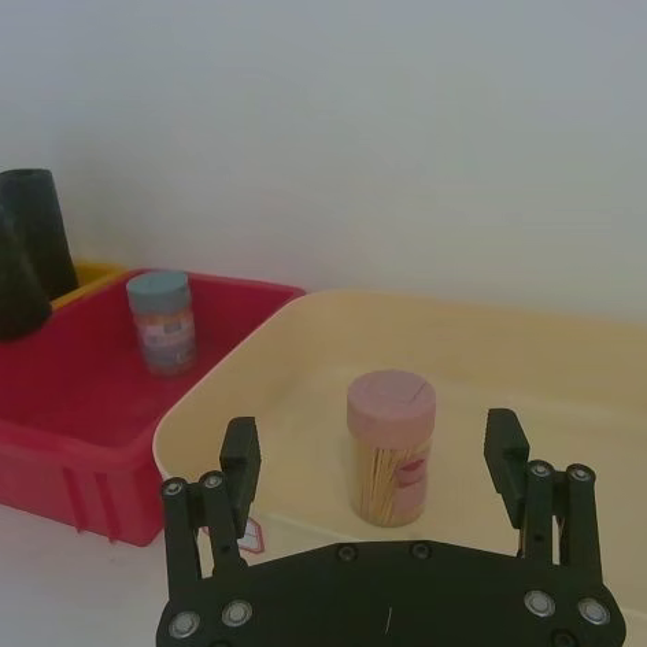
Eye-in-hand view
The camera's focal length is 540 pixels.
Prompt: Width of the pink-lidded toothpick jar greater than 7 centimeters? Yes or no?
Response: No

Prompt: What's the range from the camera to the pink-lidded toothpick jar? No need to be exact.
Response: 29 centimeters

